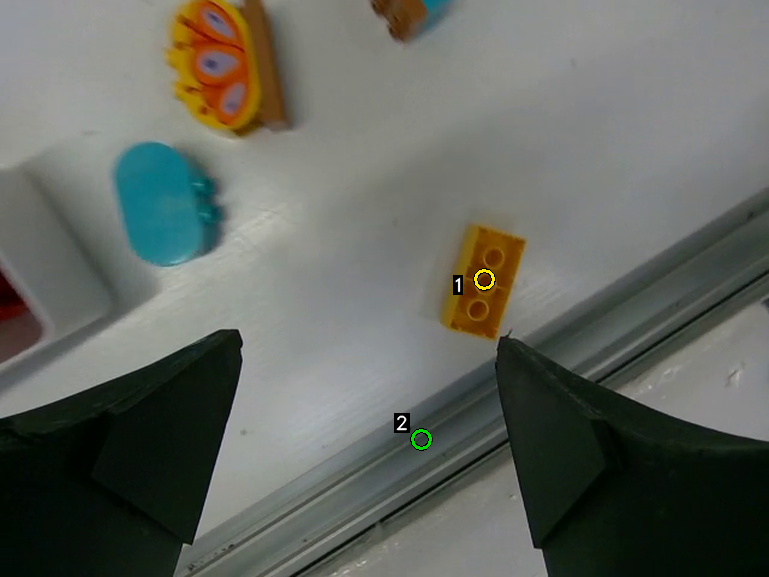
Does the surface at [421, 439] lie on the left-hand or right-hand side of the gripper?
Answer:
right
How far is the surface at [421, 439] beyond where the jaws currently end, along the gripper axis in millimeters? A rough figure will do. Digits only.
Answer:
43
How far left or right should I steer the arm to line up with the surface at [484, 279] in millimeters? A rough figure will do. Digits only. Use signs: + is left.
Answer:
-65
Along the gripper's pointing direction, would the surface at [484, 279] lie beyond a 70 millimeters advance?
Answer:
yep
